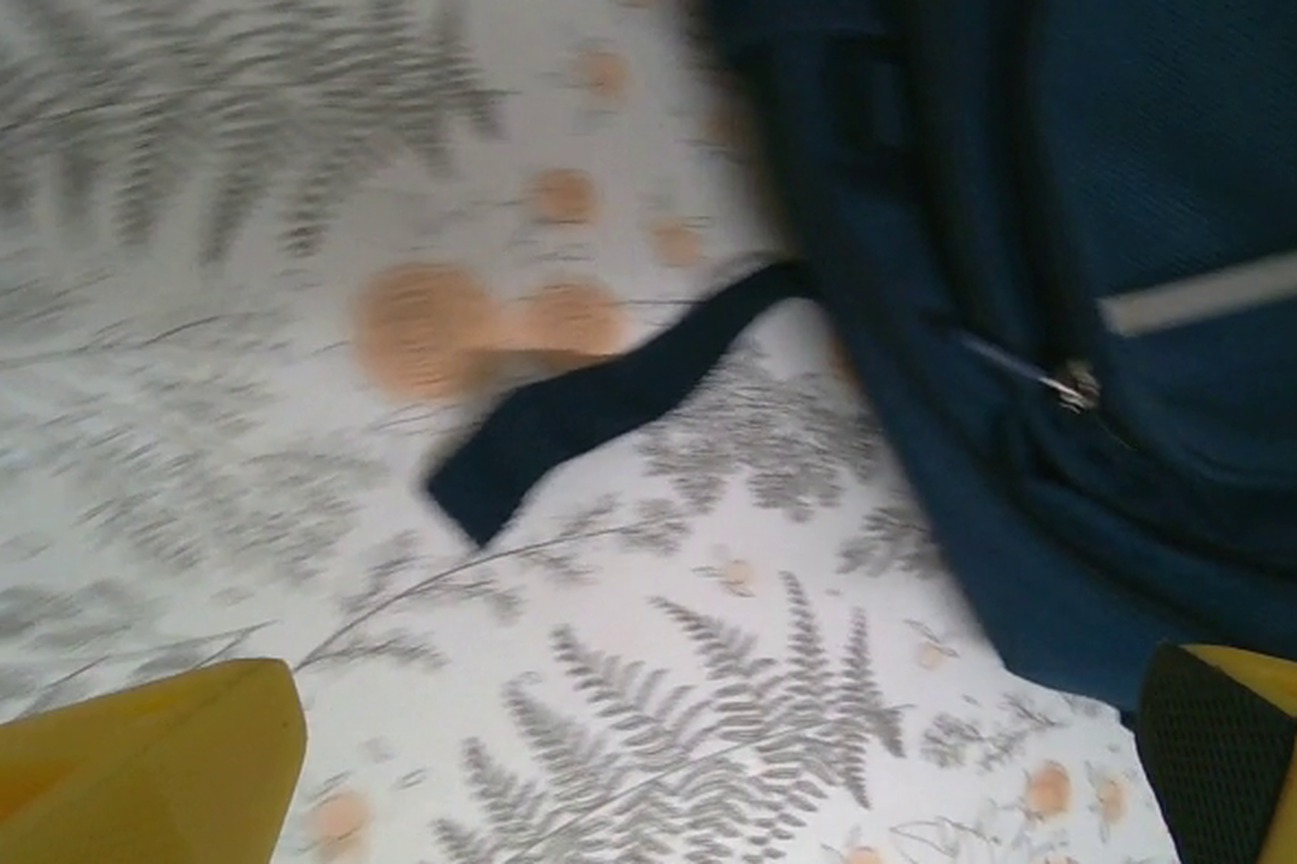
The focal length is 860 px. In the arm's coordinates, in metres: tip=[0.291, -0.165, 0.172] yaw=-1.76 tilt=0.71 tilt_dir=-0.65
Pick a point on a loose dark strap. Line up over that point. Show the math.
Loose dark strap: at (602, 403)
Spot straight below the gripper: (522, 593)
Error right in the image ≈ 0.018 m
Error up in the image ≈ 0.052 m
Image right, in the arm's axes = (cos(yaw), sin(yaw)) = (cos(-1.76), sin(-1.76)) = (-0.188, -0.982)
Image up, in the arm's axes = (-sin(yaw), cos(yaw)) = (0.982, -0.188)
Move = error right · image right + error up · image up = 0.018 · (-0.188, -0.982) + 0.052 · (0.982, -0.188) = (0.048, -0.027) m
New position = tip + move = (0.291, -0.165) + (0.048, -0.027) = (0.339, -0.192) m
Length of the move = √(0.048² + (-0.027)²) = 0.055 m
Lined up already (within 0.02 m)? 0.055 ≥ 0.02, so no
